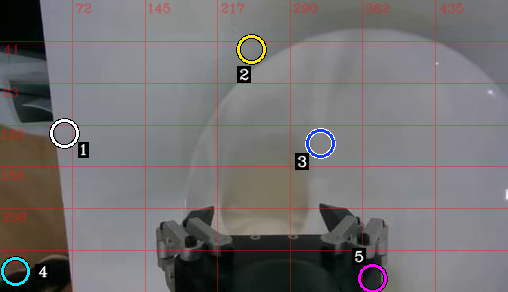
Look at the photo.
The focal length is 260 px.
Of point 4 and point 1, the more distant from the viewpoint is point 4.
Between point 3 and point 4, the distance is 1.35 m.
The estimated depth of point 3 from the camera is 0.24 m.
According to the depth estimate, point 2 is 0.24 m from the camera.
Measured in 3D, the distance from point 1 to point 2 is 0.19 m.
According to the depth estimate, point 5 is 0.13 m from the camera.
